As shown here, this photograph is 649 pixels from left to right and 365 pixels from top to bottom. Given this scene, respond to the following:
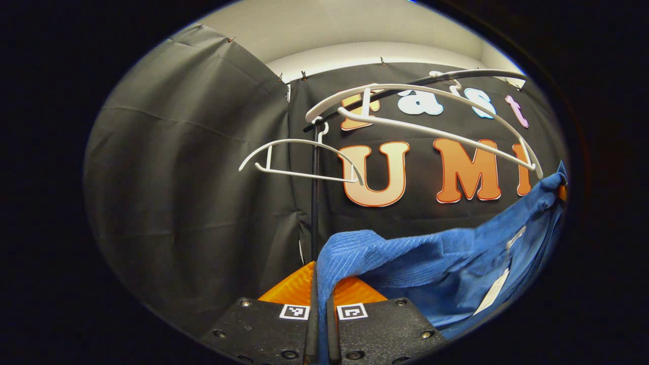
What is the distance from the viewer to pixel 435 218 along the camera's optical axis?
528mm

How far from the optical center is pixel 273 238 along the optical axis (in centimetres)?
74.2

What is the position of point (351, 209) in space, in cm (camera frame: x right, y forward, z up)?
(12.2, 70.1, -11.9)

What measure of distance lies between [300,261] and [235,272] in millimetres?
403

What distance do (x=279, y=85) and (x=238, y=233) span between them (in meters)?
1.008

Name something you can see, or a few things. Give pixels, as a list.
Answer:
- white paper tag (491, 291)

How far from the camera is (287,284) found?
94mm

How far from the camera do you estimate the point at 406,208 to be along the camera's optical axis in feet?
1.930

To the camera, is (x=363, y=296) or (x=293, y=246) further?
(x=293, y=246)

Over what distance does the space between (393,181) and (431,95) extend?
1.844 feet

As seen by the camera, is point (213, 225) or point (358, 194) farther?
point (358, 194)

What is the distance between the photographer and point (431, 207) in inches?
21.27

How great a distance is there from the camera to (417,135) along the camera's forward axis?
0.582 m

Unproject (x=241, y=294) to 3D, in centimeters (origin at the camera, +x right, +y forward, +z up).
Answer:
(-35.1, 47.1, -52.6)

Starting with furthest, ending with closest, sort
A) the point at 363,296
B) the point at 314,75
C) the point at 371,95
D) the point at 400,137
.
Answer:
the point at 314,75 > the point at 400,137 > the point at 371,95 > the point at 363,296

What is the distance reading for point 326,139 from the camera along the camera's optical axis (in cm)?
77.6

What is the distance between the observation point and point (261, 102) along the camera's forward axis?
0.719 metres

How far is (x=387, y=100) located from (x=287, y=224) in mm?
874
